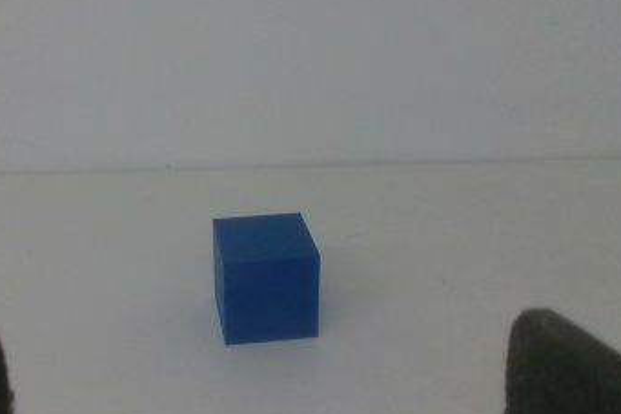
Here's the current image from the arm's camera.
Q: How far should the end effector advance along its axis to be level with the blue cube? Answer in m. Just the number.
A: 0.307
